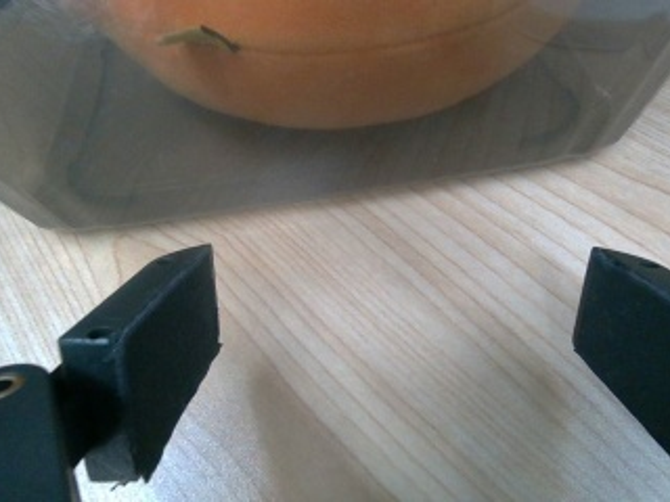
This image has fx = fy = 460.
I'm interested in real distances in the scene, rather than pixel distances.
> how far between pixel (x=248, y=442) and pixel (x=206, y=316)
Use a full sentence.
Pixel (x=248, y=442) and pixel (x=206, y=316) sit about 33 mm from each other.
> how far away is pixel (x=151, y=348) from the camera in this shot
Use a full sentence.
The estimated depth of pixel (x=151, y=348) from the camera is 72 mm.
> Distance, pixel (x=65, y=224) to pixel (x=151, y=348)? Use a full sentence.
Taking depth into account, pixel (x=65, y=224) and pixel (x=151, y=348) are 84 mm apart.
> Is pixel (x=84, y=400) nearer the camera than pixel (x=65, y=224), or is it the reverse? Use a full sentence.
Looking at pixel (x=84, y=400) and pixel (x=65, y=224), what sits nearer the lens is pixel (x=84, y=400).
> i need the depth for pixel (x=151, y=417)
Use a full sentence.
The distance between the lens and pixel (x=151, y=417) is 72 mm.
> Pixel (x=179, y=277) is how far from the camera? Use a full sentence.
Along the camera's viewing axis, pixel (x=179, y=277) is 83 mm out.
